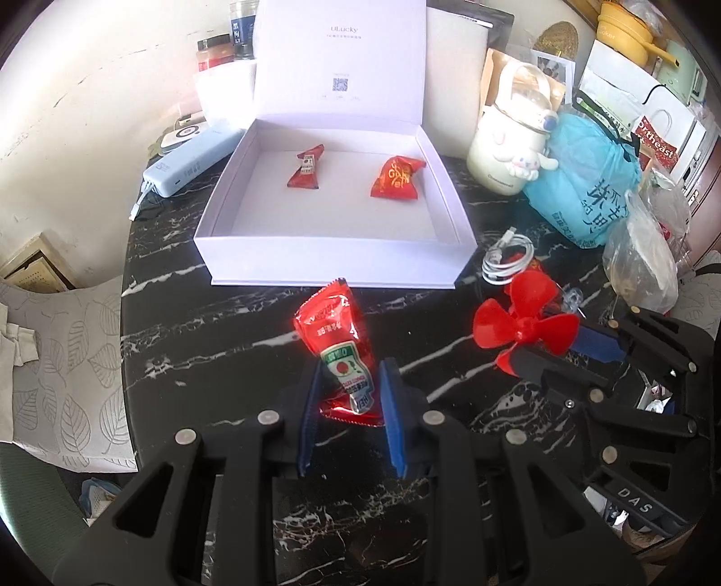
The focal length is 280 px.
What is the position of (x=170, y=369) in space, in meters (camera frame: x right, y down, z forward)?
(-0.148, 0.066, 0.184)

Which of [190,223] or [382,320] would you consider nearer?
[382,320]

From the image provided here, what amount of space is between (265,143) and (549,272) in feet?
1.35

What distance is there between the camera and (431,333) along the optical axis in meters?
0.23

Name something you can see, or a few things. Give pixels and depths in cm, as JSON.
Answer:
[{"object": "black marble tabletop", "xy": [203, 325], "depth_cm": 20.9}, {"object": "glossy red foil ketchup sachet", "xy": [340, 347], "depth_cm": 11.9}, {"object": "open white cardboard gift box", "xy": [336, 266], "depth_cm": 21.8}]

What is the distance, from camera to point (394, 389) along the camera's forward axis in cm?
9.6

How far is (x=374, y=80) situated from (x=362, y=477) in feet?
1.38

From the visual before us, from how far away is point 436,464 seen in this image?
6.2 centimetres

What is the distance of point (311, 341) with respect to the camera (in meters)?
0.13

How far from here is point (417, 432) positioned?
75 mm

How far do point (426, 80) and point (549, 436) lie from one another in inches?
17.44

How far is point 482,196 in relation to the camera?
13.39 inches

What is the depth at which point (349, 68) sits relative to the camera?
27.4cm

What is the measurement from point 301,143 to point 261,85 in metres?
0.10

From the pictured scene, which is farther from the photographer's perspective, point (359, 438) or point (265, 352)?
point (265, 352)

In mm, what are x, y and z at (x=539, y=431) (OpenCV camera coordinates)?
(167, 126, 179)

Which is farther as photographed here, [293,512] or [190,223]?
[190,223]

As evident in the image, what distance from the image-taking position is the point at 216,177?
31.4 cm
